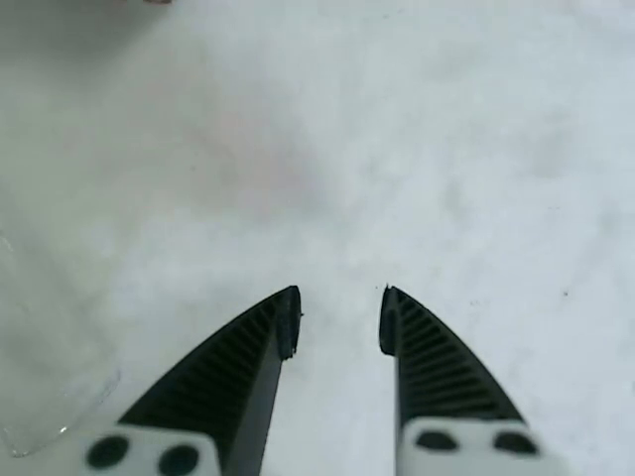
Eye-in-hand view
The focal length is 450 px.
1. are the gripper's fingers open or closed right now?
open, with a gap between them
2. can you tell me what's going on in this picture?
two black ribbed gripper fingers point at a pale, slightly smudged surface, with part of a clear see-through object at the left edge.
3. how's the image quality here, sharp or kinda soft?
kinda soft and a bit blurry
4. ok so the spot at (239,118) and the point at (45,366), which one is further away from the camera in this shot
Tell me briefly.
The point at (45,366) is more distant.
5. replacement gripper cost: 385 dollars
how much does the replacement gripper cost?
the replacement gripper costs 385 dollars.
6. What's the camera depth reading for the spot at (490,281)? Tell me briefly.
Close to 0.163 m.
